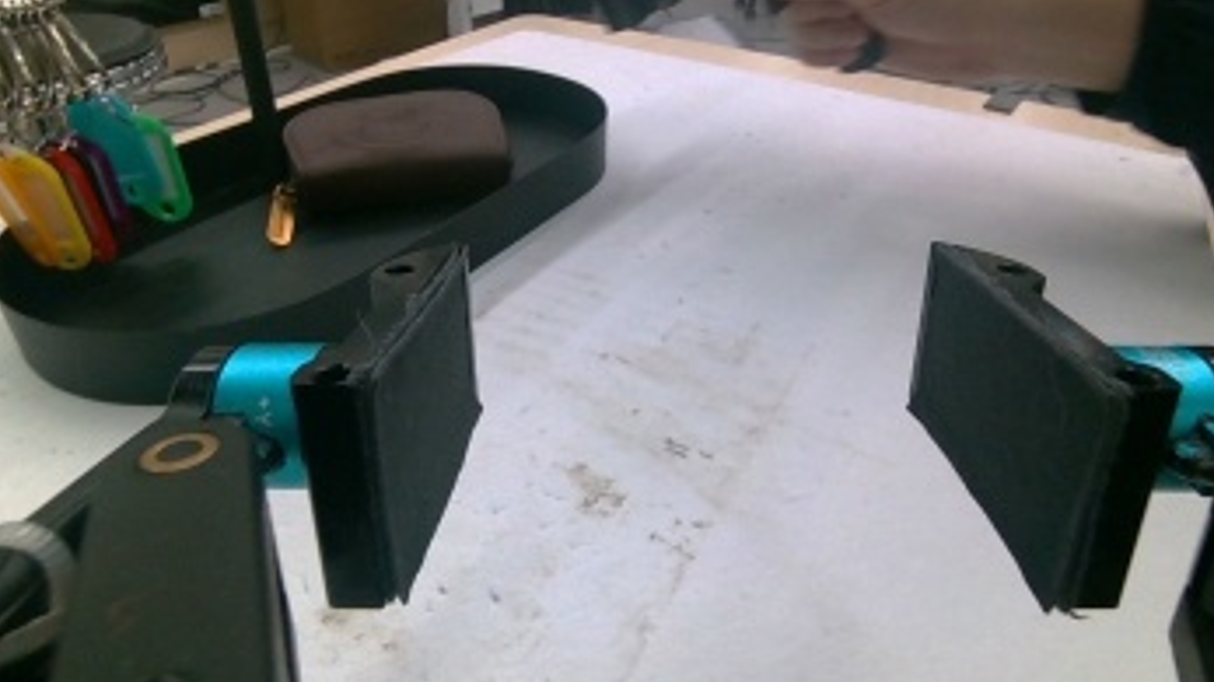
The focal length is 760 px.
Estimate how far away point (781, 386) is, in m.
0.265
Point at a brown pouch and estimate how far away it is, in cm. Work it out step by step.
Pixel: (404, 148)
Endpoints: (291, 163), (506, 136)
Size in pixels = sqrt((506 - 291)^2 + (163 - 136)^2) = 217 px
True size ≈ 10.1 cm
Distance = focal length * true size / size in pixels = 760 * 10.1 / 217 = 35.4 cm
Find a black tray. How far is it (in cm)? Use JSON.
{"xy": [106, 309], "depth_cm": 28.9}
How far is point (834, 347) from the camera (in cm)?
28.6
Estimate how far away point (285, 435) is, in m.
0.081
